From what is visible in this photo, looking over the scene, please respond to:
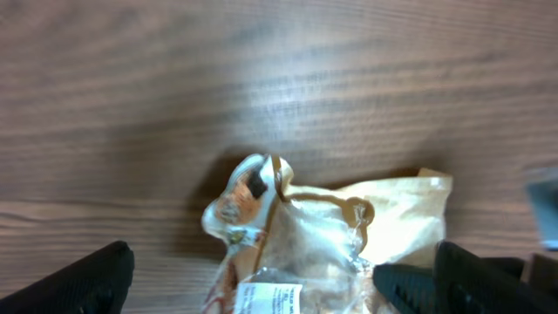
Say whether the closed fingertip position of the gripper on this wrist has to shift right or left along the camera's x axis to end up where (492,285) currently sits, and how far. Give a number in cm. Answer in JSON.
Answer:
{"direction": "right", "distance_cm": 5.2}

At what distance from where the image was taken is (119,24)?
0.173 meters

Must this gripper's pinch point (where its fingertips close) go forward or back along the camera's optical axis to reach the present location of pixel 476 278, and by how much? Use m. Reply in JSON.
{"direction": "back", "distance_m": 0.024}

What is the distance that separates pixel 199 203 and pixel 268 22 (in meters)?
0.133

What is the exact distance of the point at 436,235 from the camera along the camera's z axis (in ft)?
0.690

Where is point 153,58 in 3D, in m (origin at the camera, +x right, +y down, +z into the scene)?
(-0.080, -0.063, 0.179)

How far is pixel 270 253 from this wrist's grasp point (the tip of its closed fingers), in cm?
9.0

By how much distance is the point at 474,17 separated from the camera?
215 millimetres

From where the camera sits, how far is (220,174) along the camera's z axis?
7.82 inches

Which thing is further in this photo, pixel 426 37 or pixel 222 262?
pixel 426 37

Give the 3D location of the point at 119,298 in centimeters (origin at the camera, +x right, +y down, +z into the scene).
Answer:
(-4.9, 4.3, 8.6)

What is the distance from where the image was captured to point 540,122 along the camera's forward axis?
242mm

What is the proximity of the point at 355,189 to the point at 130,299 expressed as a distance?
0.181 metres

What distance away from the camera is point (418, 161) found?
0.226 m

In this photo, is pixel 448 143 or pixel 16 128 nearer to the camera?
pixel 16 128

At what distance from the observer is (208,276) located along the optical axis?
209 mm

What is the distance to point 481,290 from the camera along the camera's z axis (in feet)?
0.226

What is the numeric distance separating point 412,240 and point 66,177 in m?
0.240

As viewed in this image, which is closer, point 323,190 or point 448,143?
point 323,190

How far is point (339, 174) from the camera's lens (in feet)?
0.706

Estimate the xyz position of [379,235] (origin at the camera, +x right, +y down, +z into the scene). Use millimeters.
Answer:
(70, 55, 199)

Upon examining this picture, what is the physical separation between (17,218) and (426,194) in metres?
0.279

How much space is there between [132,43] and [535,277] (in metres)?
0.274

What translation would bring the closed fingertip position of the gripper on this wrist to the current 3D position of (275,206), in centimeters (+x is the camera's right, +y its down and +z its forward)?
(-0.2, -0.1, 9.5)

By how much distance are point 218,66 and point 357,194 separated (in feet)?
0.435
